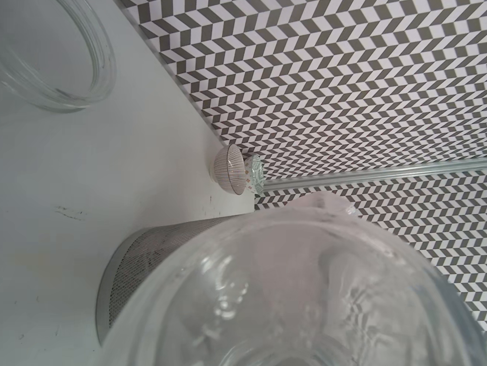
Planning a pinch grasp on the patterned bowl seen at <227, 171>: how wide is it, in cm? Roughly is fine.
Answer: Approximately 8 cm.
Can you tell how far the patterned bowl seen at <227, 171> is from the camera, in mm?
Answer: Roughly 572 mm from the viewpoint.
